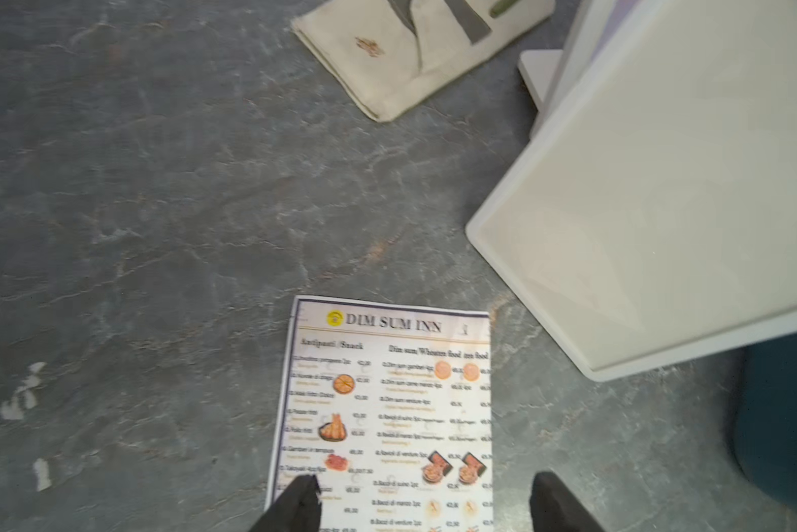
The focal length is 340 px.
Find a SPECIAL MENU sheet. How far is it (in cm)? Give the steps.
Position in the image: (385, 407)
Opposite edges: (273, 452), (491, 453)
Size in the image = √((491 - 273)² + (453 - 452)²) = 218 px
True size ≈ 16.7 cm
Depth = focal length · true size / size in the image = 340 · 16.7 / 218 = 26.0 cm
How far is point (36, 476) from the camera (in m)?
0.23
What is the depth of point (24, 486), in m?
0.23
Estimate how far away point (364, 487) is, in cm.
25.7
